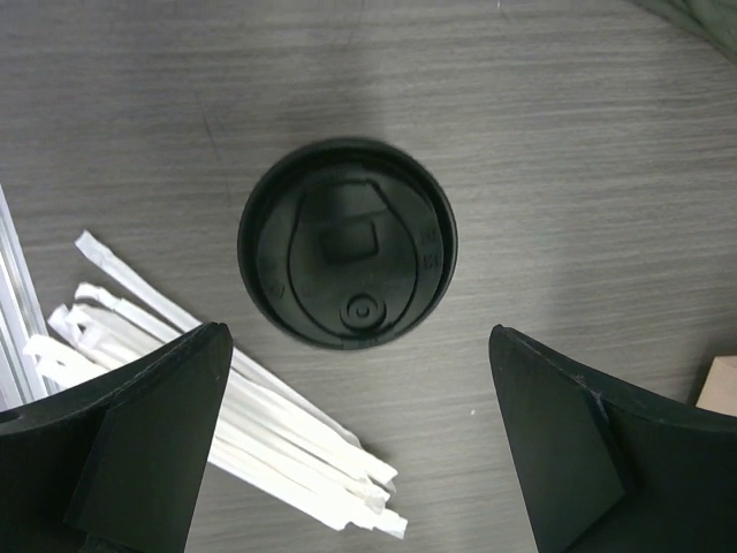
### In a straight line, how far is the round black plastic lid from the fingertips? Use a full sentence.
The round black plastic lid is located 3.7 cm from the end effector's fingertips.

### How far must the jaws travel forward to reach the level of the green cloth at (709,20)? Use a full sentence.
The gripper's remaining advance to be level with the green cloth is 17.7 cm.

### side-to-side offset of the green cloth from fingertips
Use a full sentence.
The TCP must translate sideways to align with the green cloth, by 18.7 cm right.

